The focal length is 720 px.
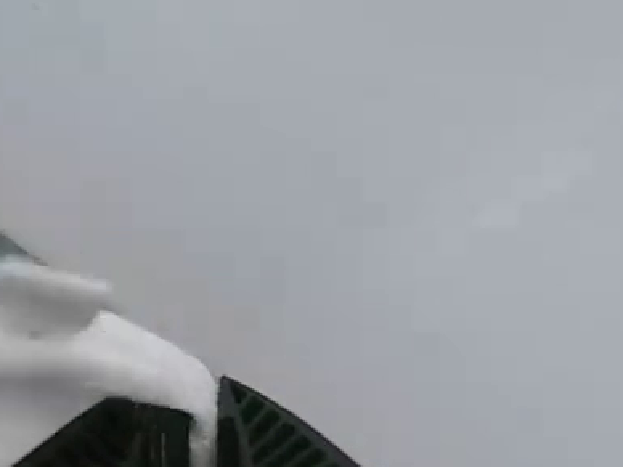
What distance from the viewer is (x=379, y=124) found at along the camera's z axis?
0.582 metres

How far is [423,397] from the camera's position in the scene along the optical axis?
676mm

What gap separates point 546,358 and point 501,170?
16.6 centimetres

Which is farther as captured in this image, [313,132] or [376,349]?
[376,349]

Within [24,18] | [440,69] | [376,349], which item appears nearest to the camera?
[24,18]

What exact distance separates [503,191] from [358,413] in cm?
24.9

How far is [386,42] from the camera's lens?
1.794 feet

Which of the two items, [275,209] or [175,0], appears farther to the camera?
[275,209]

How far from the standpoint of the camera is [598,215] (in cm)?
60.3

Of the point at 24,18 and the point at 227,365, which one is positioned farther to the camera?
the point at 227,365

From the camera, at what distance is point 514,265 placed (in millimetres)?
624

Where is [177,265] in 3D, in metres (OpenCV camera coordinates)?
(-0.120, 0.029, 0.638)

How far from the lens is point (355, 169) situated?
23.71 inches

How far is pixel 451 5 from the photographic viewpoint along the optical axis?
0.537 m

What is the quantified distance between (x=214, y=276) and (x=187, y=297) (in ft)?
0.117

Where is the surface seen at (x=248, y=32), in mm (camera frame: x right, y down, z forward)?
(-46, -145, 524)

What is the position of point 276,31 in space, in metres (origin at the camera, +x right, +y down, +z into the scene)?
(-0.025, -0.146, 0.528)

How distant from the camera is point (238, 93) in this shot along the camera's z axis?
551 mm

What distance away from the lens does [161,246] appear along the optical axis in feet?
2.038

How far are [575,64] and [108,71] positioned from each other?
1.133ft

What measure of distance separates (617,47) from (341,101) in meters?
0.204

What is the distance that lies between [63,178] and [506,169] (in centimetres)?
35.5

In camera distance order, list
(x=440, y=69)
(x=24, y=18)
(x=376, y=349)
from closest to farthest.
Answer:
1. (x=24, y=18)
2. (x=440, y=69)
3. (x=376, y=349)
